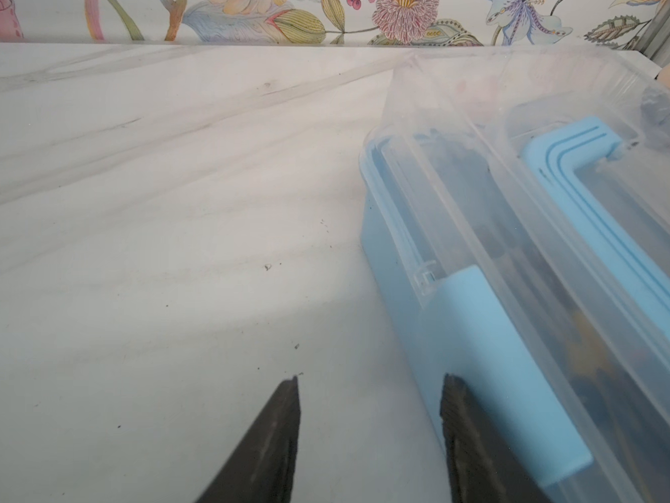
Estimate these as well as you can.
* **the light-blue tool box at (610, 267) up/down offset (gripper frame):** 0.031 m up
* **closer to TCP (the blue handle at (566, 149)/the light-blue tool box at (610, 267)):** light-blue tool box
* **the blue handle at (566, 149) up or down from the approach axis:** up
